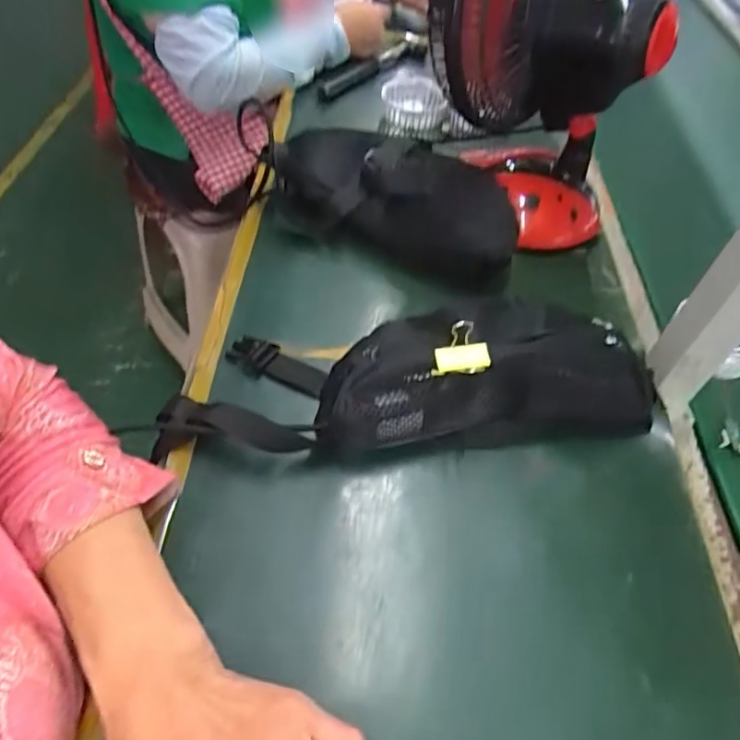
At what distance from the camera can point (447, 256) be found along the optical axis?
56.9 cm

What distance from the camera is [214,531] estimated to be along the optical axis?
1.379ft

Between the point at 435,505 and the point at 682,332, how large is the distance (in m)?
0.245

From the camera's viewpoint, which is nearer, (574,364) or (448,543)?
(448,543)

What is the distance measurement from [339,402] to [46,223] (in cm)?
178.6

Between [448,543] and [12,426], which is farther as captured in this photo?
[448,543]

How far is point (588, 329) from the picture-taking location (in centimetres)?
43.9

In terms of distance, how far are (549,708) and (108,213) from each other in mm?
1879

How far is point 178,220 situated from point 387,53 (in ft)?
1.581

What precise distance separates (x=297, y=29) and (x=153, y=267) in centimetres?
76.1

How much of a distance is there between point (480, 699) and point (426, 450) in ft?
0.571

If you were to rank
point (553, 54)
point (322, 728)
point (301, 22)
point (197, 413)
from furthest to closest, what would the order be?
point (301, 22) > point (553, 54) > point (197, 413) > point (322, 728)

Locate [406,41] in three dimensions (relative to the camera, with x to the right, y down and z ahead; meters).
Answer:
(0.060, -0.535, 0.936)

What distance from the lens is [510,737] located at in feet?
1.110

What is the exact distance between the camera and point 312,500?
43.1cm

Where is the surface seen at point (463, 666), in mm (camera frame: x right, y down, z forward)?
(59, 186, 357)

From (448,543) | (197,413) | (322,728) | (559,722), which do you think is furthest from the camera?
(197,413)

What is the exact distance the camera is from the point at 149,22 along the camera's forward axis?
2.427 ft

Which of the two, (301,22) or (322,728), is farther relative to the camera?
(301,22)

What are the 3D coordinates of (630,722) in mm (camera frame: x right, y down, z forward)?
(159, 214, 341)

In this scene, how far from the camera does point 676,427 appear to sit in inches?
18.86

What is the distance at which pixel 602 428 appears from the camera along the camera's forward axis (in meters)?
0.471

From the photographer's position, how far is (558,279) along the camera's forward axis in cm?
59.5
